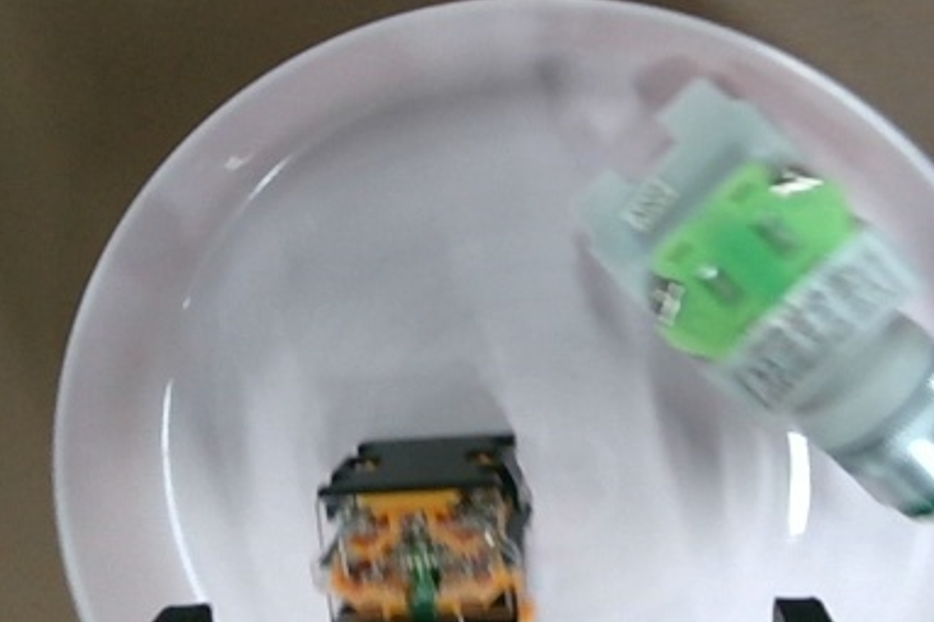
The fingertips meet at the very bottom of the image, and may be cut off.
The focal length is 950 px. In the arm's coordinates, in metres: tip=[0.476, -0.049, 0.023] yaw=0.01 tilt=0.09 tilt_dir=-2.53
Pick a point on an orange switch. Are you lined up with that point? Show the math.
Orange switch: at (423, 596)
Spot straight below the gripper: (495, 616)
Gap right in the image ~ -0.012 m
Gap up in the image ~ 0.004 m
Image right, in the arm's axes = (cos(yaw), sin(yaw)) = (cos(0.01), sin(0.01)) = (1.000, 0.010)
Image up, in the arm's axes = (-sin(yaw), cos(yaw)) = (-0.010, 1.000)
Move = gap right * image right + gap up * image up = -0.012 * (1.000, 0.010) + 0.004 * (-0.010, 1.000) = (-0.012, 0.004) m
Goal = tip + move = (0.476, -0.049) + (-0.012, 0.004) = (0.464, -0.045) m
Distance to move = sqrt((-0.012)**2 + 0.004**2) = 0.013 m
Lined up (within 0.02 m)? 0.013 < 0.02, so yes
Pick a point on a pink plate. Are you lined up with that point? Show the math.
Pink plate: at (262, 247)
Spot straight below the gripper: (495, 616)
Gap right in the image ~ -0.046 m
Gap up in the image ~ 0.061 m
Image right, in the arm's axes = (cos(yaw), sin(yaw)) = (cos(0.01), sin(0.01)) = (1.000, 0.010)
Image up, in the arm's axes = (-sin(yaw), cos(yaw)) = (-0.010, 1.000)
Move = gap right * image right + gap up * image up = -0.046 * (1.000, 0.010) + 0.061 * (-0.010, 1.000) = (-0.047, 0.061) m
Goal = tip + move = (0.476, -0.049) + (-0.047, 0.061) = (0.429, 0.012) m
Distance to move = sqrt((-0.047)**2 + 0.061**2) = 0.077 m
Lined up (within 0.02 m)? 0.077 >= 0.02, so no
